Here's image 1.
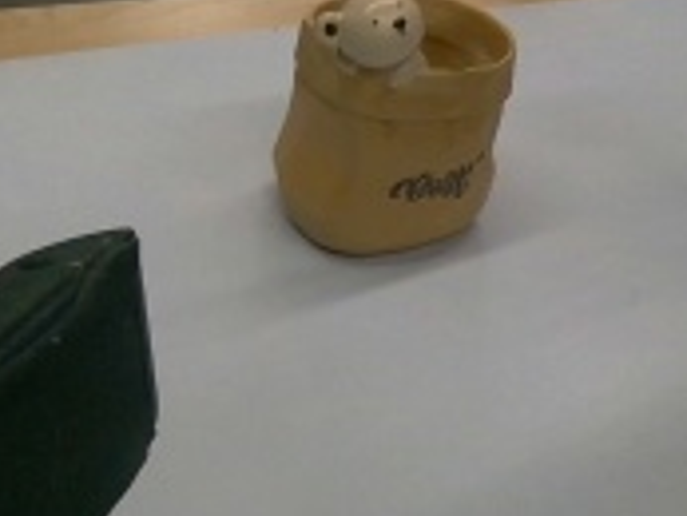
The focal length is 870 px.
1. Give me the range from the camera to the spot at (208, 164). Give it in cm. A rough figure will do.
Roughly 37 cm.
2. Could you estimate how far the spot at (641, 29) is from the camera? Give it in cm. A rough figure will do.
Roughly 53 cm.
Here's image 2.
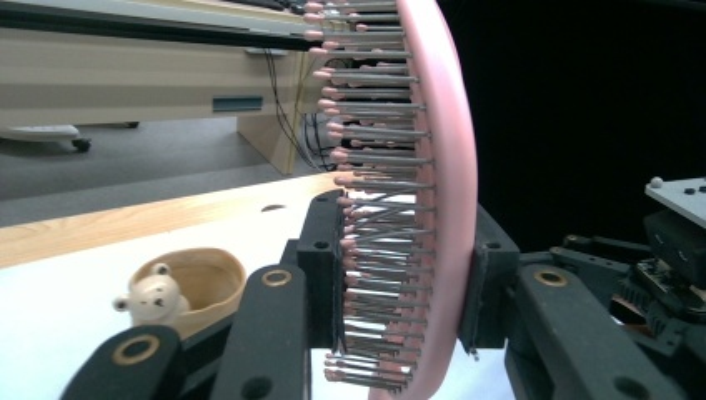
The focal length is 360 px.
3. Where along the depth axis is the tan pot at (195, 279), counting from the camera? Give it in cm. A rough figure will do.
Roughly 29 cm.
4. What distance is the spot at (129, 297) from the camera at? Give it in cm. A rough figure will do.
Roughly 21 cm.
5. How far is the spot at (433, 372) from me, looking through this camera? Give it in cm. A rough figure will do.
Roughly 9 cm.
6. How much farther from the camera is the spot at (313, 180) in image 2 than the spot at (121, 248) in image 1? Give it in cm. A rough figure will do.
52 cm.
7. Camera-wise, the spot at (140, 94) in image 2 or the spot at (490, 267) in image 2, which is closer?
The spot at (490, 267) in image 2.
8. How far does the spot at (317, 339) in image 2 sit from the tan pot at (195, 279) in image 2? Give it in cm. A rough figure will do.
Roughly 24 cm.
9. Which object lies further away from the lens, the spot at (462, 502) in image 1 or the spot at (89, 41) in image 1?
The spot at (89, 41) in image 1.
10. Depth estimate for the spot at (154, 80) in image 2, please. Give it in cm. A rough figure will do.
Roughly 127 cm.
